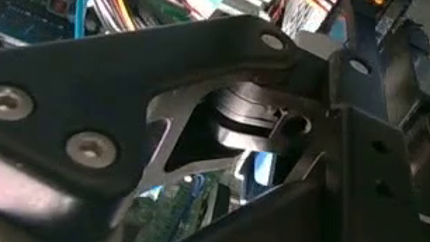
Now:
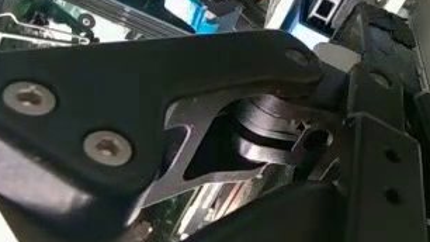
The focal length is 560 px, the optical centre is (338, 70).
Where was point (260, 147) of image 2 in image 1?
moved
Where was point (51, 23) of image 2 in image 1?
hidden
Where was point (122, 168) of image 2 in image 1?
on the gripper
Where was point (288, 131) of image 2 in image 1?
moved
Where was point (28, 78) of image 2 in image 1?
on the gripper
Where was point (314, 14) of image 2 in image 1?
hidden
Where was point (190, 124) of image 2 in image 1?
on the gripper
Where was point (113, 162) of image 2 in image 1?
on the gripper
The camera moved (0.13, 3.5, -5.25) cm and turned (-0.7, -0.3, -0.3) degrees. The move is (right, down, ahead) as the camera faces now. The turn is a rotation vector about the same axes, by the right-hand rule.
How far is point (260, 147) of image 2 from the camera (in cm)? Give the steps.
Same point in image 1: it moved, so can't triangulate
Estimated depth ≈ 10.7 cm
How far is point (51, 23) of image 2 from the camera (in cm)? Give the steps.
Same point in image 1: hidden, so can't triangulate
Estimated depth ≈ 38.7 cm
